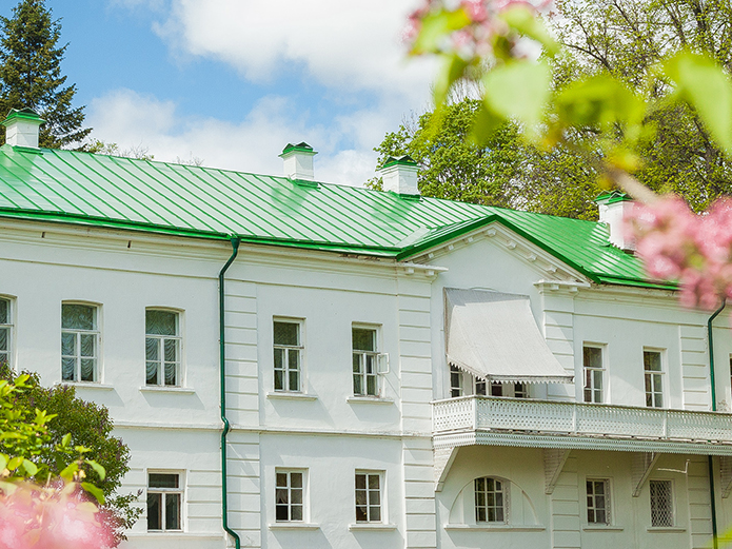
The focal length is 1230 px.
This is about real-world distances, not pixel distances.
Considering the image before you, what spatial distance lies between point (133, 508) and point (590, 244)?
1546cm

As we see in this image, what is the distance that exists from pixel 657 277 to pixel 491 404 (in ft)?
82.0

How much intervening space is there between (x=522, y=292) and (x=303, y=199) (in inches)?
221

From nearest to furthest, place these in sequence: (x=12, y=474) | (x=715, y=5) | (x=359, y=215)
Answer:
(x=12, y=474) → (x=359, y=215) → (x=715, y=5)

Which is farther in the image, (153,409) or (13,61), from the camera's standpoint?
(13,61)

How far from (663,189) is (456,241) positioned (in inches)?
355

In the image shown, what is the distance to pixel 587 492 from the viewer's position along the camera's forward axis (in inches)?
1158

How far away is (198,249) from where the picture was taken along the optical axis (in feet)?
82.6

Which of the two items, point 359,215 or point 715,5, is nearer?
point 359,215

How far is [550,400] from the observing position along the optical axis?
2812 centimetres

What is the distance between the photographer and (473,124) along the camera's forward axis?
5.22ft

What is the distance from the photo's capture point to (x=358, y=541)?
84.9ft

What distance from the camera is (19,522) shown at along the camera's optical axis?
3.56 metres

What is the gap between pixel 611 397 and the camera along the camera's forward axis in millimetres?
30379

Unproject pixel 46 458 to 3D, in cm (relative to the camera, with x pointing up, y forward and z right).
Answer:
(-94, 627, -164)

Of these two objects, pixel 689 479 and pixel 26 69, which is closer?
pixel 689 479

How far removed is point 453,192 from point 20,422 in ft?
135

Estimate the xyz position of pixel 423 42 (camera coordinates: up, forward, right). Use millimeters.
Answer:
(302, 1605, 75)

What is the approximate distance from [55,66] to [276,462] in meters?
30.4

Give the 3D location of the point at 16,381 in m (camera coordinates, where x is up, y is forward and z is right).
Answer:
(-0.54, 6.15, -1.76)

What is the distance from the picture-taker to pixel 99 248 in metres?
24.2

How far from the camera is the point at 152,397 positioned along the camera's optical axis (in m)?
24.3

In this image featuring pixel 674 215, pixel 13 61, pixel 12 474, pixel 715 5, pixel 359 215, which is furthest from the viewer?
pixel 13 61
